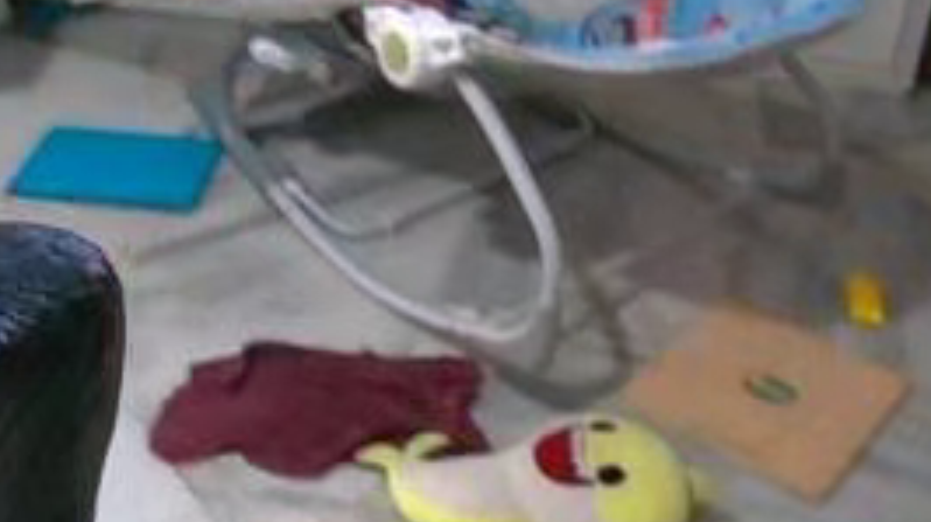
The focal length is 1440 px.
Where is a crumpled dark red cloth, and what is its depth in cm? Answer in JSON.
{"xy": [285, 404], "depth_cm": 123.4}
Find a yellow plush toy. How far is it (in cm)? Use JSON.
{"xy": [551, 499], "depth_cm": 106.4}
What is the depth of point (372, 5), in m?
1.293
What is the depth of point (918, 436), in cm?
124.7
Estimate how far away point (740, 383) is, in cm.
129.3
